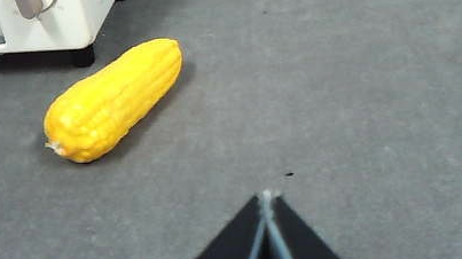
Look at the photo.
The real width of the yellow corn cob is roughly 43 millimetres.
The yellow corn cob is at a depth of 327 millimetres.
